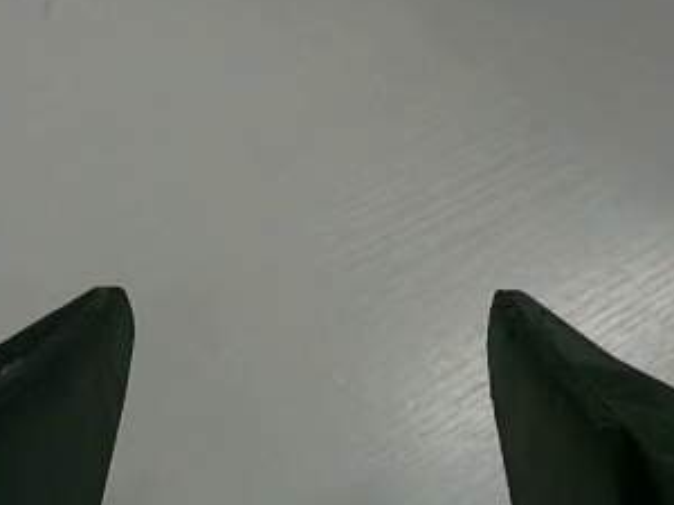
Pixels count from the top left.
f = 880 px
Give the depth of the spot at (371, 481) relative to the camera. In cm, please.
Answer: Around 27.1 cm
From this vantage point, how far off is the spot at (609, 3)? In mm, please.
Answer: Around 330 mm
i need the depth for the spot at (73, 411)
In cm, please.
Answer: Around 12.5 cm
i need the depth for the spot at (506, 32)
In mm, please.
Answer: Around 325 mm
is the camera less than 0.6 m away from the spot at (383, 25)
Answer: Yes
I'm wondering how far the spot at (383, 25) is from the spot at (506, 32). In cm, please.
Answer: Around 4.6 cm
